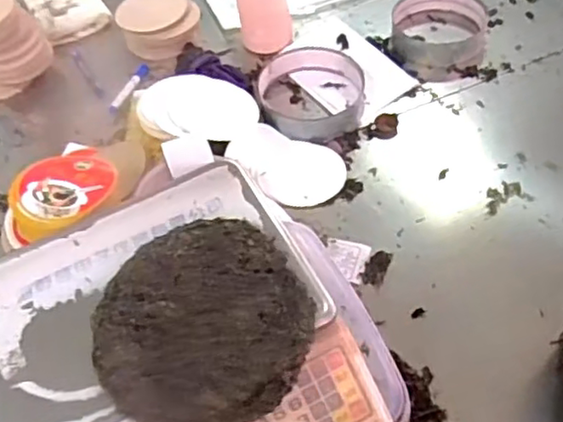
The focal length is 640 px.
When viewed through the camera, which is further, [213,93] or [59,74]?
[59,74]

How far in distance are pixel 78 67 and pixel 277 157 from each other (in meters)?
0.471

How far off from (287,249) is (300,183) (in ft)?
1.436

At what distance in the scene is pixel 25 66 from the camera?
1.178 meters

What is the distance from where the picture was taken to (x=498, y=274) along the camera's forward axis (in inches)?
36.31

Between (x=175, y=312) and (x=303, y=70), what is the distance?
0.738 m

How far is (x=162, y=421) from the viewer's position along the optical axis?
0.506m

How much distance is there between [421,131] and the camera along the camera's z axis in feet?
3.608

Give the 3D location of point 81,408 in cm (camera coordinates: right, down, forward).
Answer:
(-16.6, 16.4, 53.1)

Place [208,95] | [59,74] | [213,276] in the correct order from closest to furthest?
[213,276]
[208,95]
[59,74]

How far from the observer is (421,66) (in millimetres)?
1213

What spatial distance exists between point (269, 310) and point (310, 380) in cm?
8.7

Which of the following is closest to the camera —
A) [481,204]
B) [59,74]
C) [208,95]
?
[481,204]

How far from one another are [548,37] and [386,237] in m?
0.568

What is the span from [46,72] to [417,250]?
78.8 cm

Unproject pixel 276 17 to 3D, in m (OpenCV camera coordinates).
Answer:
(-0.008, -0.359, 1.203)

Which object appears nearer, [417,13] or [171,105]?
[171,105]

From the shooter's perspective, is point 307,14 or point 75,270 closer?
point 75,270

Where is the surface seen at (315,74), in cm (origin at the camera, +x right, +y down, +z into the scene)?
(6.4, -25.3, 119.5)

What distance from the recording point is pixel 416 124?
3.640 feet

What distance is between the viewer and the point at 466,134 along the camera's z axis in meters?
1.085

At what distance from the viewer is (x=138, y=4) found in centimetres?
120.6

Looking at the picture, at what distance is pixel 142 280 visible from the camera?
583 mm
